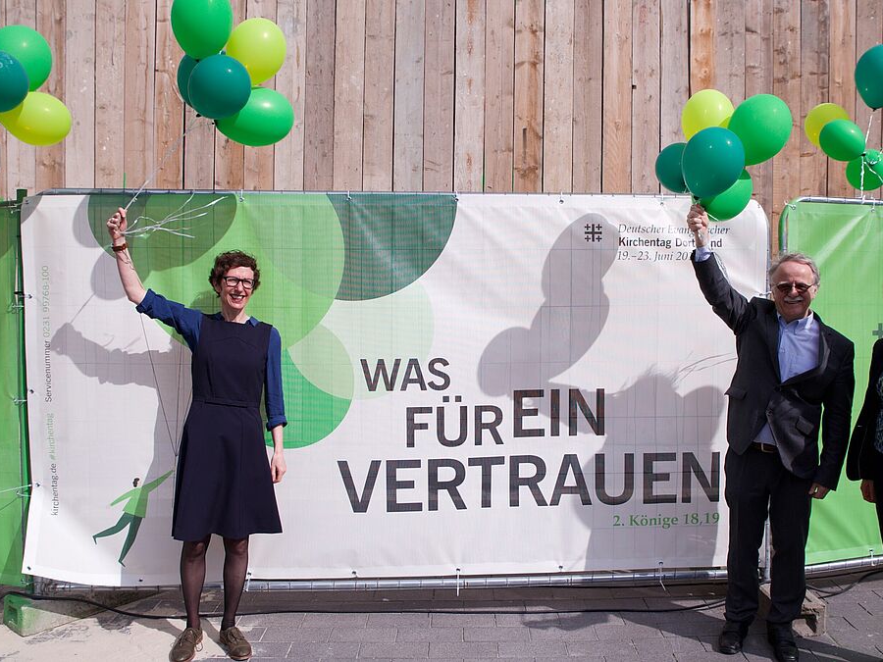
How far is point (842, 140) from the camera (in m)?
4.29
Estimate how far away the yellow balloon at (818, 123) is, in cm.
450.0
